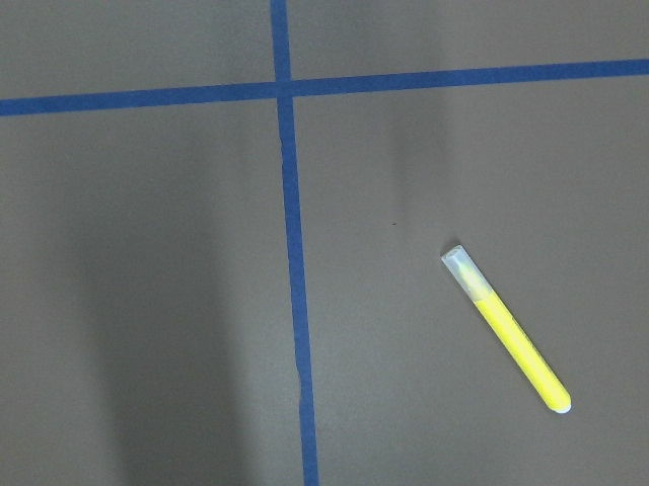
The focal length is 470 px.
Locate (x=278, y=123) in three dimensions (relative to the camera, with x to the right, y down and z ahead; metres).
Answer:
(-0.030, -0.076, 0.299)

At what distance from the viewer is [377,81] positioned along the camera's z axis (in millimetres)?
299

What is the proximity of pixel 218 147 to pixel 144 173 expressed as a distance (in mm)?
50

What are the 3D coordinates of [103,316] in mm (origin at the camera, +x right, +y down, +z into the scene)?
(-144, 49, 305)

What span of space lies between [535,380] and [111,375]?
286 millimetres

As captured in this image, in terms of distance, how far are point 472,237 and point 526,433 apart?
0.14 m

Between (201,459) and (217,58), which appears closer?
(217,58)

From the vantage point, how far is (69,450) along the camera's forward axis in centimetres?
31.2

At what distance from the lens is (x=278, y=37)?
29.4 cm

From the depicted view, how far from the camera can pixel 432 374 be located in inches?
12.59

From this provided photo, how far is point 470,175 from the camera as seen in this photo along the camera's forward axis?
30.8cm

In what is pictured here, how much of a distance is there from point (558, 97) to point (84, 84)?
0.992 feet

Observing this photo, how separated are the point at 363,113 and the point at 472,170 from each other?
0.08 metres

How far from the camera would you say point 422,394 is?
321 millimetres

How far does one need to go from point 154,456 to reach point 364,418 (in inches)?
5.68

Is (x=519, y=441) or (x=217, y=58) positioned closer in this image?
(x=217, y=58)

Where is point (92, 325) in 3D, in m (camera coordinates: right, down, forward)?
(-0.151, 0.055, 0.305)

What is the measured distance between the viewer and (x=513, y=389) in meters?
0.32

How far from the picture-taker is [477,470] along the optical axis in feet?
1.08

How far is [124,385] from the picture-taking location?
310 millimetres
